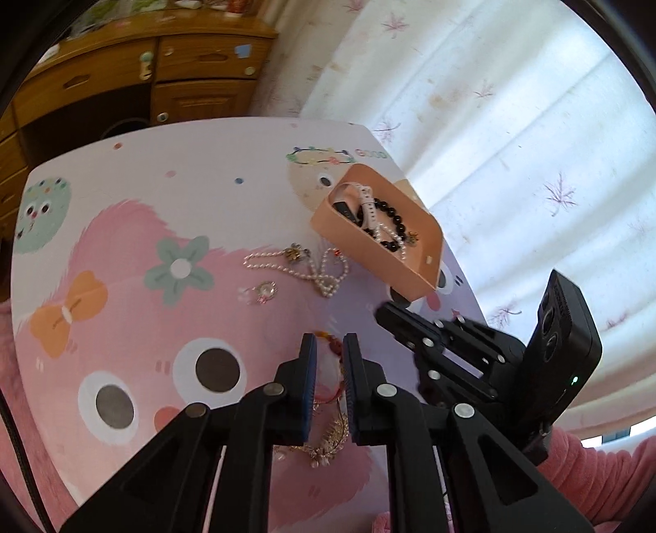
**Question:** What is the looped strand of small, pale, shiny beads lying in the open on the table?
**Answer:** It is a piece of pearl-like beaded jewellery.

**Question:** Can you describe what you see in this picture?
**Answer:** Black gripper jaws reach over a cartoon-patterned table with scattered jewellery and a small open box of accessories, beside a light curtain and a wooden desk.

**Question:** From the camera, how far is the pale curtain at (x=513, y=123)? Use inches.
**Answer:** 11.3 in

**Question:** I'm trying to tell which is farther from the camera, the spot at pixel (x=308, y=167) or the spot at (x=330, y=439).
**Answer:** The spot at pixel (x=308, y=167)

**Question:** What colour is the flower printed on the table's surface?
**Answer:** Grey-green with a white centre

**Question:** Of the spot at pixel (x=345, y=328) and the spot at pixel (x=418, y=236), which sits deeper in the scene?
**Answer:** The spot at pixel (x=418, y=236)

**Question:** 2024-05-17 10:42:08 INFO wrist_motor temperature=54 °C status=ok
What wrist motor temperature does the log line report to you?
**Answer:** The log line reports a wrist motor temperature of 54 °C.

**Question:** Camera-to-cartoon-print table mat at (x=123, y=246) range? Use inches.
**Answer:** 7.7 in

